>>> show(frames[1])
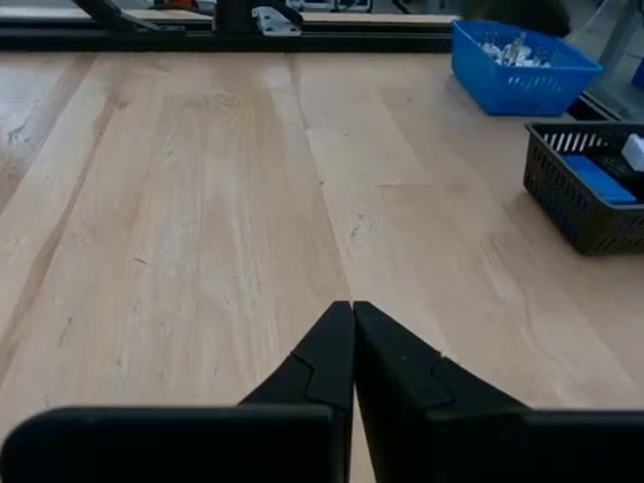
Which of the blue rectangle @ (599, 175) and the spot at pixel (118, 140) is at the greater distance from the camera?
the spot at pixel (118, 140)
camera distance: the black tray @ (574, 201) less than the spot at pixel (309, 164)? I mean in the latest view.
yes
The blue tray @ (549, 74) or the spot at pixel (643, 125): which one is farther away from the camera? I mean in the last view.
the blue tray @ (549, 74)
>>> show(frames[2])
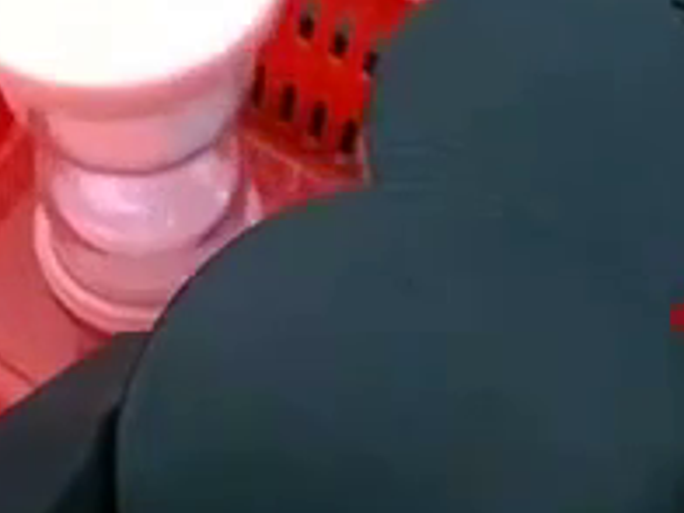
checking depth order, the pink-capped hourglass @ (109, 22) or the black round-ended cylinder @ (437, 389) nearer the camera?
the black round-ended cylinder
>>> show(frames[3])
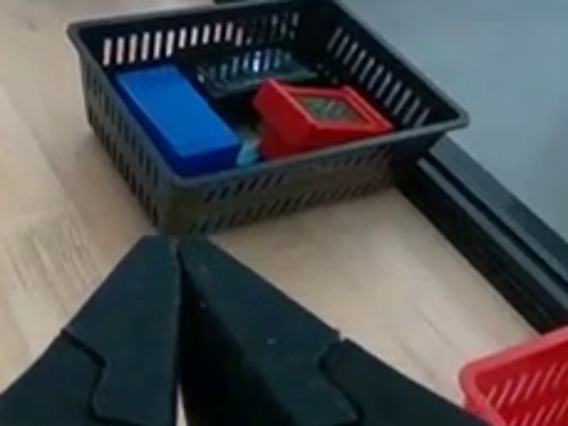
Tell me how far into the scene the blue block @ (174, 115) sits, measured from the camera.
36.8 cm
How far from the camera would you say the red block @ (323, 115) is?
38.7 cm
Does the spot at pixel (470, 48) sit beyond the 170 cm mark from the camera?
yes
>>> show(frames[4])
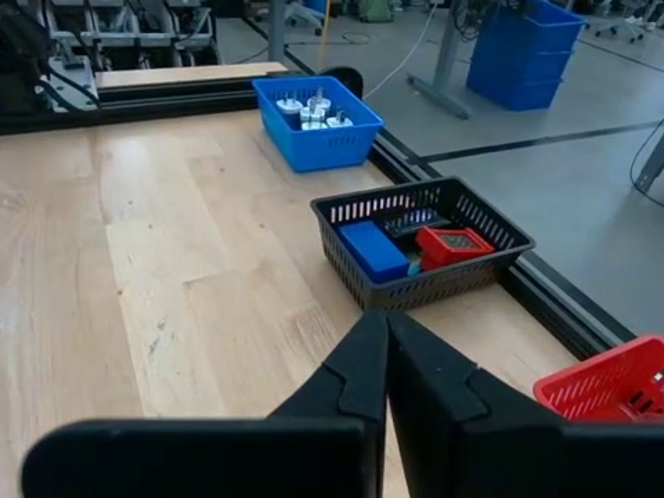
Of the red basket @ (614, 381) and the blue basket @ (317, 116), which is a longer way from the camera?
the blue basket
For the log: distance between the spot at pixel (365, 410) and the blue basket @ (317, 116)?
52.2 cm
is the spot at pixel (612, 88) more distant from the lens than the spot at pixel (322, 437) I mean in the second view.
yes
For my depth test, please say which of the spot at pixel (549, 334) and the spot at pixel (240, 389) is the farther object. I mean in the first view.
the spot at pixel (549, 334)
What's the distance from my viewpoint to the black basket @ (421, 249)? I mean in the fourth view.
39.4 cm
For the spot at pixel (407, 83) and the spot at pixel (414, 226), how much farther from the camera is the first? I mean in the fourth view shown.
284.1 cm
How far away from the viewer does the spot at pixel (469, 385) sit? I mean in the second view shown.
8.9 cm
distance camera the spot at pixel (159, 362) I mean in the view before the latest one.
7.1 cm
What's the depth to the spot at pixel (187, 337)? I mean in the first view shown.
24.2 cm
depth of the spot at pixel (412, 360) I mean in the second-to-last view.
35.5 cm
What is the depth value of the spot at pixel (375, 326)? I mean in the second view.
9.0 cm
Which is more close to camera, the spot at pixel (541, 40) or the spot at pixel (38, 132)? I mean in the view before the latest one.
the spot at pixel (38, 132)
